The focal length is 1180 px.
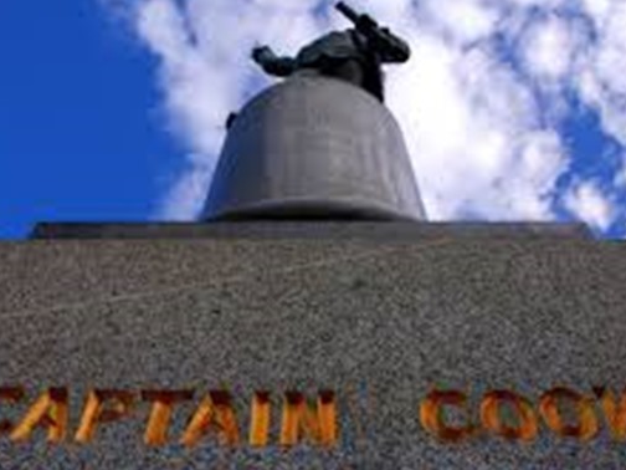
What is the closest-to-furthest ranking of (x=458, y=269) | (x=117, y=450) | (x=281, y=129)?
(x=117, y=450)
(x=458, y=269)
(x=281, y=129)

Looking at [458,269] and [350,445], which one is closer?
[350,445]

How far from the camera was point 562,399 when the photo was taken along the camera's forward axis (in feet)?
13.7

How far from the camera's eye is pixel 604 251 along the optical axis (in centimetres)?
516

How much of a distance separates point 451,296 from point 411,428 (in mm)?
903

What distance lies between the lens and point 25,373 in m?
4.33

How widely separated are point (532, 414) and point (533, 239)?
1.60 meters

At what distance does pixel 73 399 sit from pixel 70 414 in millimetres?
91

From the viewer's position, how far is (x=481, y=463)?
3863mm

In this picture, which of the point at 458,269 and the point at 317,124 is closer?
the point at 458,269

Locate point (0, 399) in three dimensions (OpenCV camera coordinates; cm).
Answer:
(-111, 58, 418)

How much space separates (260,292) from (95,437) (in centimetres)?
110

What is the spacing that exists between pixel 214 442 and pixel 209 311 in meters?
0.84

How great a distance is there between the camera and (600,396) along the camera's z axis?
165 inches

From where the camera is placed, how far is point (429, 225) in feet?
18.9

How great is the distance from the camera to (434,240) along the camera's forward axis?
17.4ft

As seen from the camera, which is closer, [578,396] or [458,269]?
[578,396]

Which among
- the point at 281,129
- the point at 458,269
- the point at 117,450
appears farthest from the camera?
the point at 281,129

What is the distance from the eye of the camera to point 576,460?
3.86 meters

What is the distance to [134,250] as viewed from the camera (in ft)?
17.0

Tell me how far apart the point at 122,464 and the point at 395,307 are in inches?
53.4

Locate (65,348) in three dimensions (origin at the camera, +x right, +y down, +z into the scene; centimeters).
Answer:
(-94, 43, 446)

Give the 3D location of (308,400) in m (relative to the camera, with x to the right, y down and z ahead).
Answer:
(-0.02, 0.58, 4.16)
